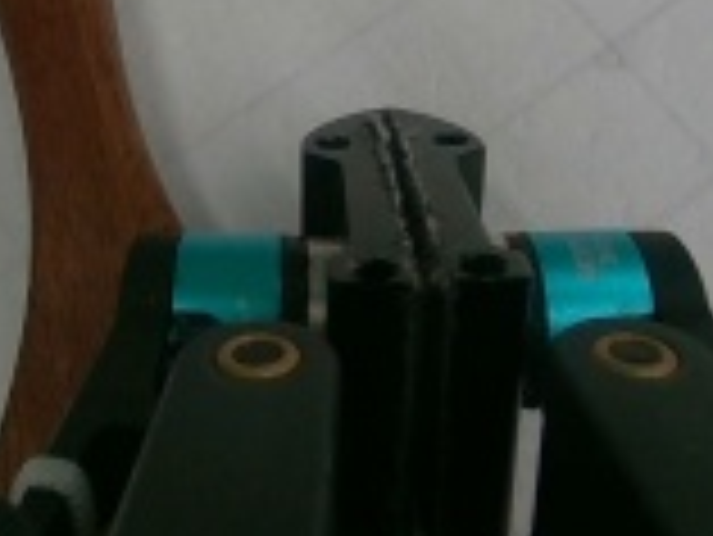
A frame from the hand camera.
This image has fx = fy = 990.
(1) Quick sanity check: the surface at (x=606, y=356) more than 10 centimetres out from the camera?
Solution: no
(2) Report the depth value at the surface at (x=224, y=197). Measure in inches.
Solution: Its depth is about 4.4 inches.
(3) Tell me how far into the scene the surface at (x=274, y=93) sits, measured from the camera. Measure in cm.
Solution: Looks like 11.6 centimetres.
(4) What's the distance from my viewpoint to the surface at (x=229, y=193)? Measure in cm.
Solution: About 11.3 centimetres from the camera.
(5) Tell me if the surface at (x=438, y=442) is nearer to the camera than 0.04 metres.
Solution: no
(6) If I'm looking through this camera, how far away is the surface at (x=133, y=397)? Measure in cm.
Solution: Depth: 6.8 centimetres.
